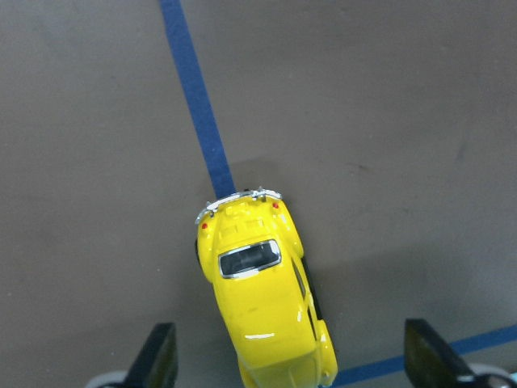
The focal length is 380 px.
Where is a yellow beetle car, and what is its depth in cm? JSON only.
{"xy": [248, 244], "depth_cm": 15.3}
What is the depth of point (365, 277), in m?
0.195
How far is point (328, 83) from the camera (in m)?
0.170
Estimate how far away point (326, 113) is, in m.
0.174
